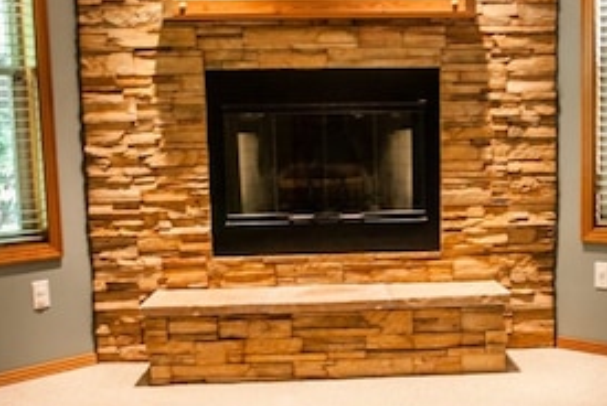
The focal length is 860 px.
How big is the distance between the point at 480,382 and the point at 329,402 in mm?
688

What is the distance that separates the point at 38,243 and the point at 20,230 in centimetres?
10

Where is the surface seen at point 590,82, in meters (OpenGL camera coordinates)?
(1.39, 0.58, -4.04)

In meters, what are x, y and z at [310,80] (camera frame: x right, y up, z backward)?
(0.04, 0.59, -4.20)

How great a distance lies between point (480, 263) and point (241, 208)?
1.21 meters

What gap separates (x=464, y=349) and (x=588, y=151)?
115 centimetres

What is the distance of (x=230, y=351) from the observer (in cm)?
389

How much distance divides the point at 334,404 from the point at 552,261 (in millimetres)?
1437

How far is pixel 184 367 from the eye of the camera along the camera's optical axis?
3903mm

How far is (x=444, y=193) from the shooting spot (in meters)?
4.19

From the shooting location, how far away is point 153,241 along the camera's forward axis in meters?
4.29

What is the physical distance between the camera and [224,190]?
427cm

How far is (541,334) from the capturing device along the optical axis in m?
4.23

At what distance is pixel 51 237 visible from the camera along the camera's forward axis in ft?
13.8

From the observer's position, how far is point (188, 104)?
4.24 metres

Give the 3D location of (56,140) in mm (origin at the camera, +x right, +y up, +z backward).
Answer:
(-1136, 288, -4214)

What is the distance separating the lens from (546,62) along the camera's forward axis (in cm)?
416

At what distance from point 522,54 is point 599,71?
387 millimetres
